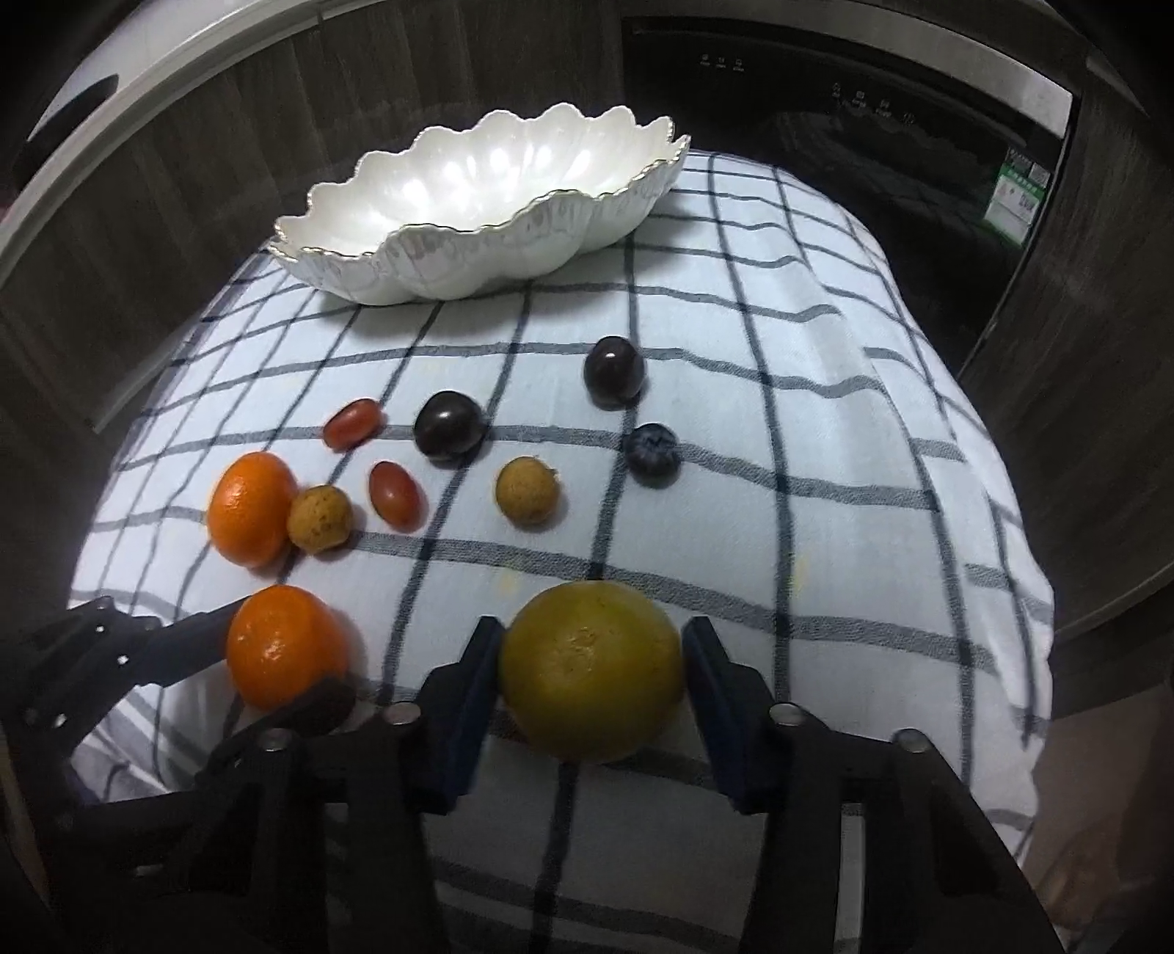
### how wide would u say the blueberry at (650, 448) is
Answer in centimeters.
2 cm

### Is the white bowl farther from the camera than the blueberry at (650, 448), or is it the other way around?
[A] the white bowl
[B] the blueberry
A

